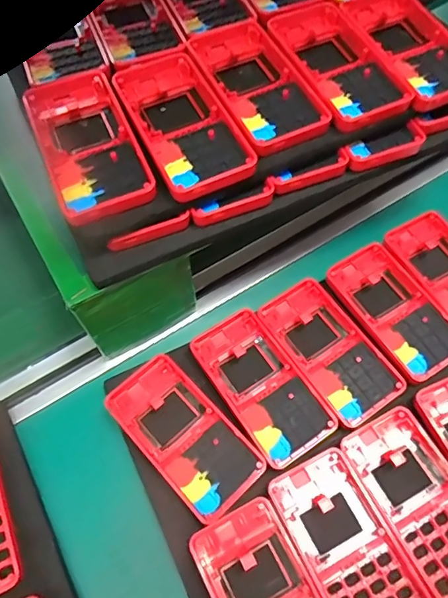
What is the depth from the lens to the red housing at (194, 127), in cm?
34.3
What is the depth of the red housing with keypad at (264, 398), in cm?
37.7
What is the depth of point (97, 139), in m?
0.33
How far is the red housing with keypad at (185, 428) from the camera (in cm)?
35.9
